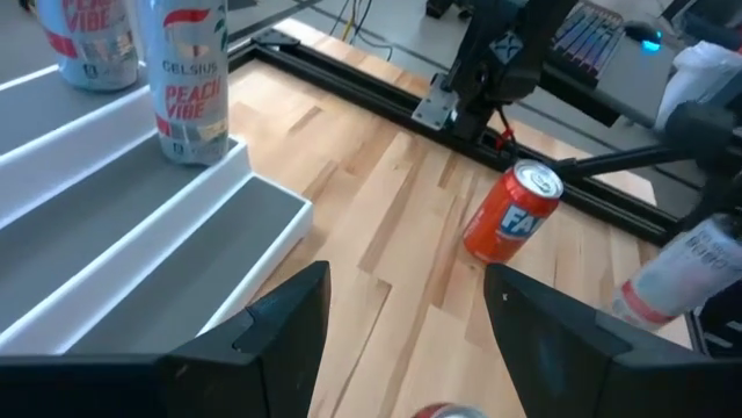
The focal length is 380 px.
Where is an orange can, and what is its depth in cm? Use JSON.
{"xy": [522, 201], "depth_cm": 37.5}
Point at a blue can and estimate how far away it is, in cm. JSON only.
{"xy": [86, 24], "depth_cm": 27.2}
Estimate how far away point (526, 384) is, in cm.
8.3
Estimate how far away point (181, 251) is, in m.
0.321
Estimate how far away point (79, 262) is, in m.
0.256
